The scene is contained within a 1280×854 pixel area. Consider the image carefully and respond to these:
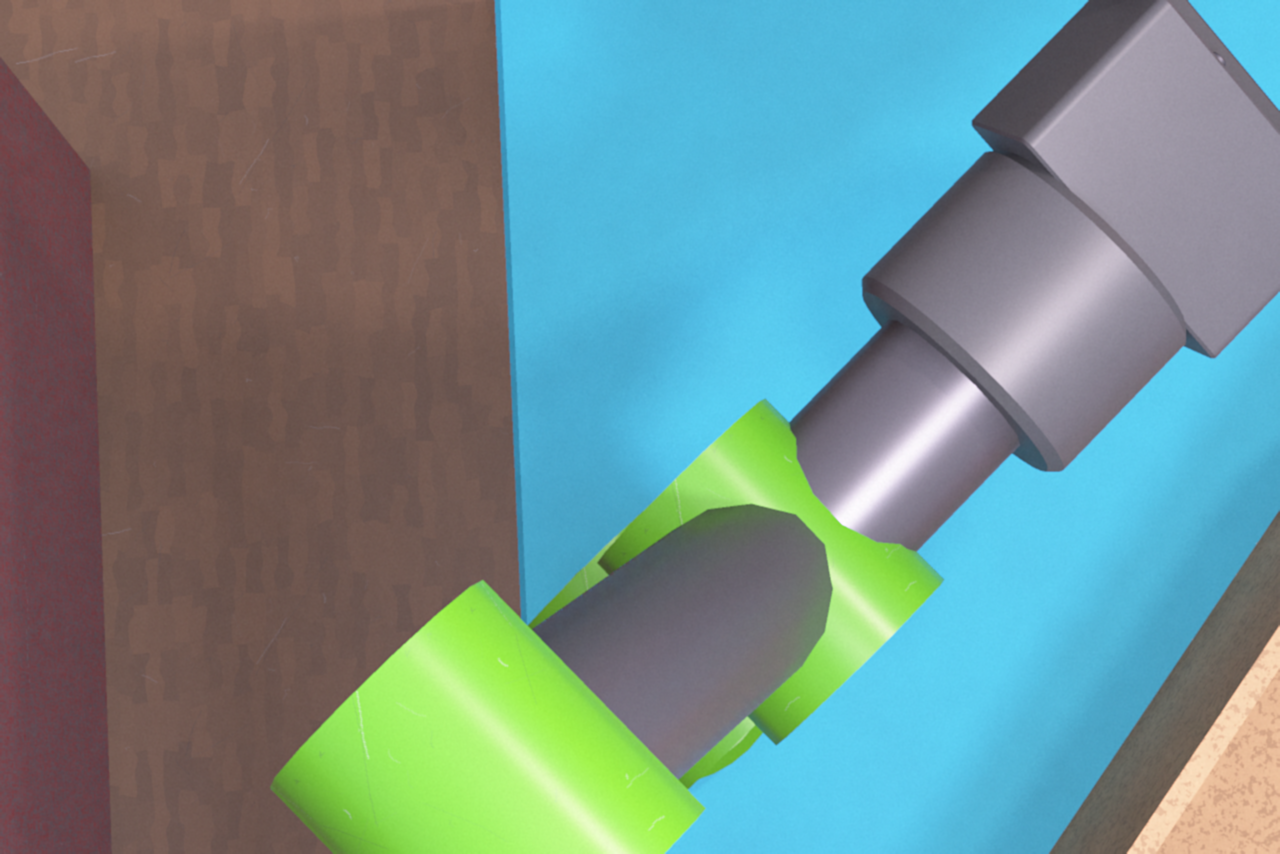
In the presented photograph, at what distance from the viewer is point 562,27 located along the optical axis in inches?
50.02

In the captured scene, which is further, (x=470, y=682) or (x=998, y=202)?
(x=998, y=202)

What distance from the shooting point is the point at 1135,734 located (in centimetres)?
123.2

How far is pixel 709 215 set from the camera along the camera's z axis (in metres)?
1.26

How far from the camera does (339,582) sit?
2.04 metres

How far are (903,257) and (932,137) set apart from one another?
31.7 centimetres

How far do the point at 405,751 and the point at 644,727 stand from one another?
0.07 m

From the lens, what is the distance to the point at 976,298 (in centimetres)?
94.0

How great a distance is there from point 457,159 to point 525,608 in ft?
2.75

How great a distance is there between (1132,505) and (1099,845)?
157 mm

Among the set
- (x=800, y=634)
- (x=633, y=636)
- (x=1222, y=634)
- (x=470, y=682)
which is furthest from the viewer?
(x=1222, y=634)

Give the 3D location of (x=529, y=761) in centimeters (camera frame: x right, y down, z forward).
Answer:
(-2.2, 6.8, 74.6)

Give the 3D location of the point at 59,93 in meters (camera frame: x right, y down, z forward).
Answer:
(-0.326, -0.187, 2.060)

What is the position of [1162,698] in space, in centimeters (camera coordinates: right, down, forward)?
(17.4, 9.1, 122.6)

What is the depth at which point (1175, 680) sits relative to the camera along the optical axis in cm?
122.5

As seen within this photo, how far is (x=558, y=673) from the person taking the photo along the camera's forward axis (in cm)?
76.5

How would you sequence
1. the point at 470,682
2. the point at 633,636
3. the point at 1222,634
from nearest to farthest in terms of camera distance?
the point at 470,682 < the point at 633,636 < the point at 1222,634

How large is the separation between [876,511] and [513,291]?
33.6 cm

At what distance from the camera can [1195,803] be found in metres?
1.24

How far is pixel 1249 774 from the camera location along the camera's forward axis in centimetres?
124.5

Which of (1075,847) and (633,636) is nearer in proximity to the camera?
(633,636)

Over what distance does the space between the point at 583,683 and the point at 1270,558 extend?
1.561 ft

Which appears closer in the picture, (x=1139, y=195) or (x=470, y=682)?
(x=470, y=682)
